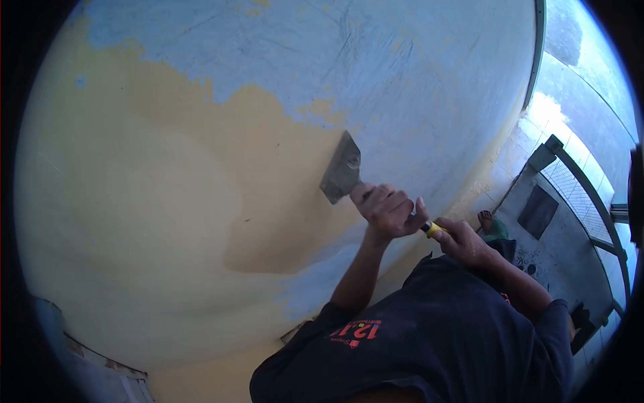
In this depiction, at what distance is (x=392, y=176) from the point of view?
44.1 centimetres

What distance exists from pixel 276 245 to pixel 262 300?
39.3 cm

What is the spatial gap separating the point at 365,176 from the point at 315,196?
0.106 m

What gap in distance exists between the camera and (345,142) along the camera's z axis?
27.5 centimetres

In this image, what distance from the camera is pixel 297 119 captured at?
21.3cm

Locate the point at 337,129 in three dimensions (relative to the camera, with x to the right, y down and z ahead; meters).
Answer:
(0.009, -0.086, 0.256)

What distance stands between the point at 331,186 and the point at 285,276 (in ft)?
1.257

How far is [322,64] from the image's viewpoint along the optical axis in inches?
7.01

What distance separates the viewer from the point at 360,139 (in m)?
0.293

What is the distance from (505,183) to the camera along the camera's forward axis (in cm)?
145.4

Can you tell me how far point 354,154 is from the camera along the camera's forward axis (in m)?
0.278

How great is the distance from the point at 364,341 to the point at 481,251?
25.1 centimetres

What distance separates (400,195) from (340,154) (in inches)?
4.04

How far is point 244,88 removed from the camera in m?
0.153

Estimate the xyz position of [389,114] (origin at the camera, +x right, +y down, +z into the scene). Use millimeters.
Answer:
(91, -125, 291)

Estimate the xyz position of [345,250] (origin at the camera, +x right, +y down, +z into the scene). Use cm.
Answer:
(4.7, 16.8, 62.5)

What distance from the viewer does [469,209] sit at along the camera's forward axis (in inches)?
67.30

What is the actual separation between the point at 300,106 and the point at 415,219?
214mm
